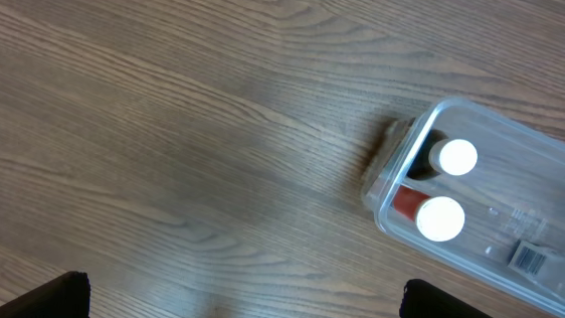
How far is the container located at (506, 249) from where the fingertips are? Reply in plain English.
approx 42.7 centimetres
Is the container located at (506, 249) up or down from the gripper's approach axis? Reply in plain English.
Move down.
